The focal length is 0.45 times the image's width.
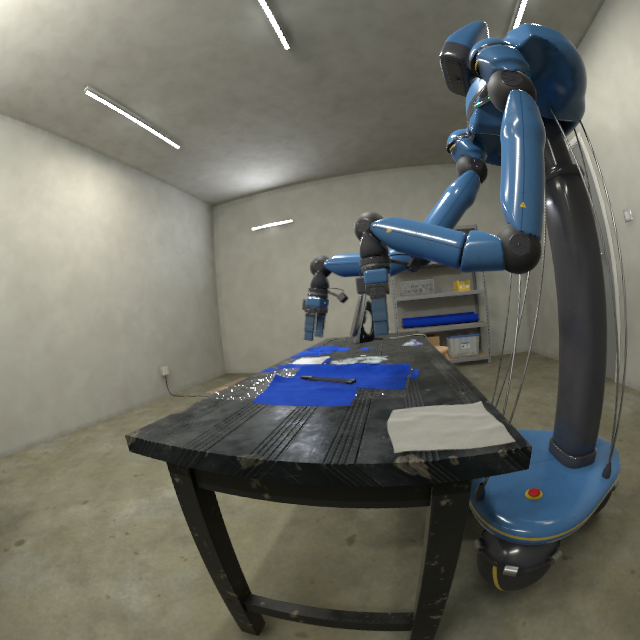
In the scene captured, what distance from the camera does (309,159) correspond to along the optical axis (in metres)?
3.090

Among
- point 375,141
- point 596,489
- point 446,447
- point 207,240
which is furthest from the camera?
point 207,240

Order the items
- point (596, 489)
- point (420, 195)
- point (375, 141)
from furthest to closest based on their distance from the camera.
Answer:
point (420, 195) > point (375, 141) > point (596, 489)

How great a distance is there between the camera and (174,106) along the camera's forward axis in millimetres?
1730

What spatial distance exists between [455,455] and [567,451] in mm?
657

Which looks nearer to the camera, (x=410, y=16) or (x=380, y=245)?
(x=380, y=245)

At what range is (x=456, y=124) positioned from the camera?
232.0 centimetres

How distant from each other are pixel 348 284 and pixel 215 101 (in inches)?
102.66

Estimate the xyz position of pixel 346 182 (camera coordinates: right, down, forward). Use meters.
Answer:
(0.358, -1.857, 3.603)

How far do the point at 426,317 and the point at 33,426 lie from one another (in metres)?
4.069

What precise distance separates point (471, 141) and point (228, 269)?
3.829 metres

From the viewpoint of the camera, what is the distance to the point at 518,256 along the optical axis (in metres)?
0.416

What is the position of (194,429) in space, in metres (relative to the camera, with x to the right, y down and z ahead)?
(-0.193, 0.168, 0.396)

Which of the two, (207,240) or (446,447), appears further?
(207,240)

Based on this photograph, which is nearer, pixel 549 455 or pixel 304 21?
pixel 549 455

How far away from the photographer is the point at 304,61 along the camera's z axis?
59.48 inches

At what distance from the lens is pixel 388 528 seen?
0.800 meters

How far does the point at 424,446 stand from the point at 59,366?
261.6cm

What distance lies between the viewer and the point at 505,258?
439 millimetres

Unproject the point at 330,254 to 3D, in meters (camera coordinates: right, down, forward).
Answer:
(0.137, -0.853, 3.707)

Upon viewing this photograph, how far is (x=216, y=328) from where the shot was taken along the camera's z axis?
4.056 meters

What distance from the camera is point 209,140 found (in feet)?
7.774

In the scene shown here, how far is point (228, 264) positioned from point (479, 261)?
4.031m
